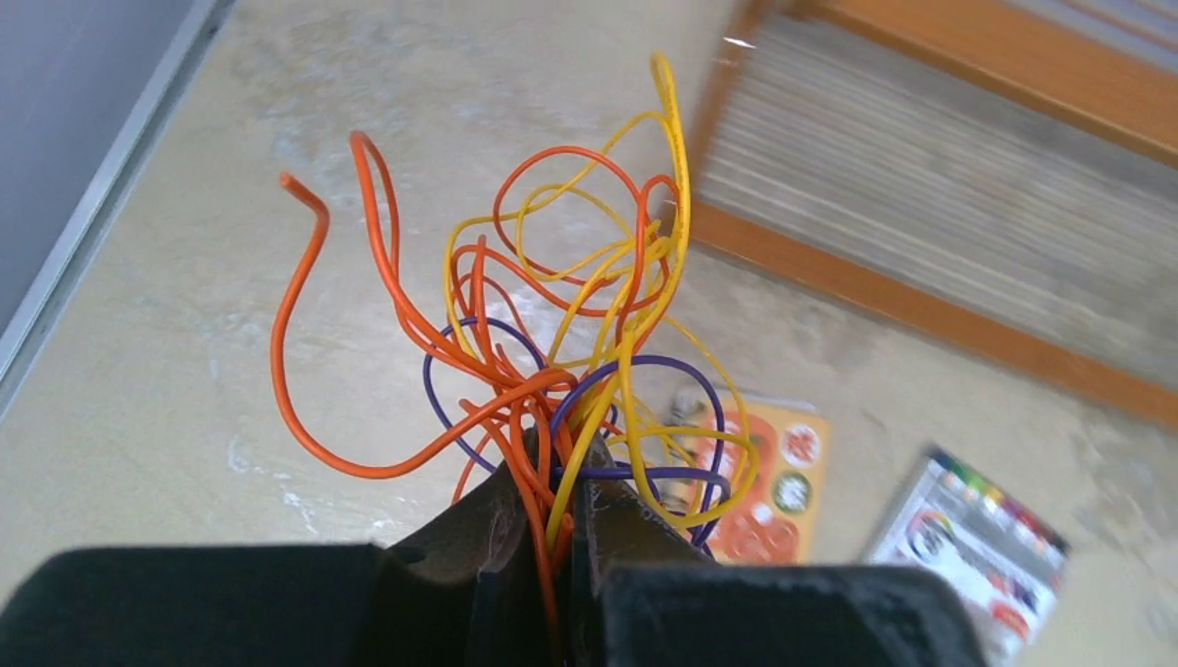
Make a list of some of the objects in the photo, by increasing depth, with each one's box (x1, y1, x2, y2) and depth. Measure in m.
1. wooden frame rack: [688, 0, 1178, 431]; 0.176 m
2. orange sticker sheet: [664, 393, 831, 564]; 0.313 m

